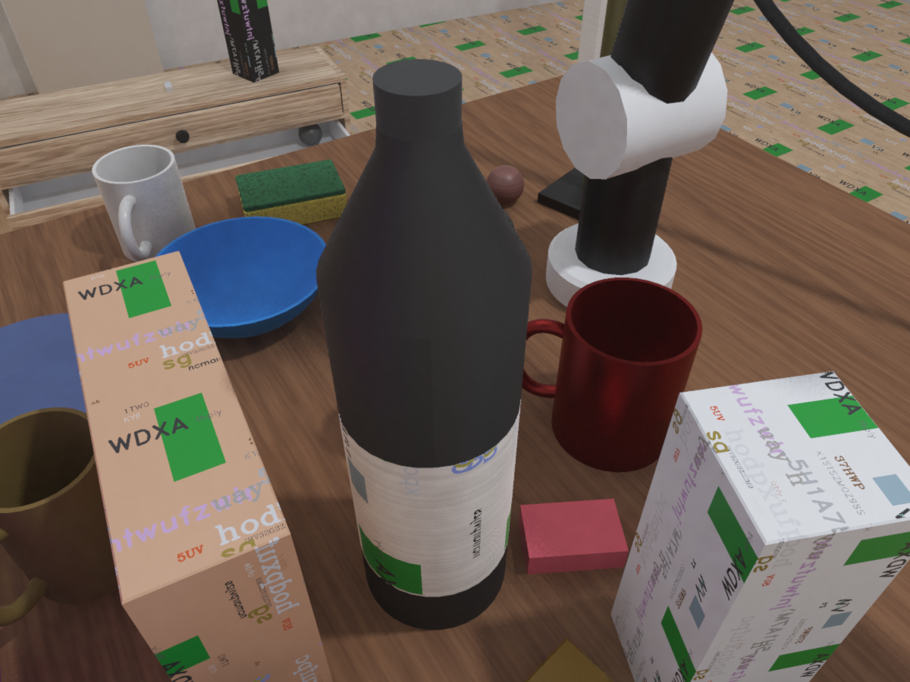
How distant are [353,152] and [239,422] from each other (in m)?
0.586

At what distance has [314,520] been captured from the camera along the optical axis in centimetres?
47.4

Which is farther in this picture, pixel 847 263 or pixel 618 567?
pixel 847 263

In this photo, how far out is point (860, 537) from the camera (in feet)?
0.827

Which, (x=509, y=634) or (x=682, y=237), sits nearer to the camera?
(x=509, y=634)

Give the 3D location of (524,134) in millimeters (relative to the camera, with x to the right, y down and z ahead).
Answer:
(84, -251, 871)

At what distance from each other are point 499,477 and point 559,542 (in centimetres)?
12.0

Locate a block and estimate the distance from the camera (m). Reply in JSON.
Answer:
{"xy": [572, 536], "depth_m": 0.443}

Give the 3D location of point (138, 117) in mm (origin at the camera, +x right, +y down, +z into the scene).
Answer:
(-651, -461, 1474)

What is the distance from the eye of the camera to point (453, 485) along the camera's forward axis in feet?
1.064

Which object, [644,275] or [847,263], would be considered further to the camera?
[847,263]

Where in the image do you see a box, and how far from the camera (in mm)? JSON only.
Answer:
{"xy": [186, 486], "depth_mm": 287}

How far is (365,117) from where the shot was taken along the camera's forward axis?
2.440 metres

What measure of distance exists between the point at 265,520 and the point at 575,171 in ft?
1.958

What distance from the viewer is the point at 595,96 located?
1.674ft

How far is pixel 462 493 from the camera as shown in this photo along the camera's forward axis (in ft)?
1.088

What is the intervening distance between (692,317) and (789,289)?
239 mm

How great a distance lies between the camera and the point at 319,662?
346 mm

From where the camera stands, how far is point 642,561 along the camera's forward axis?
361 mm
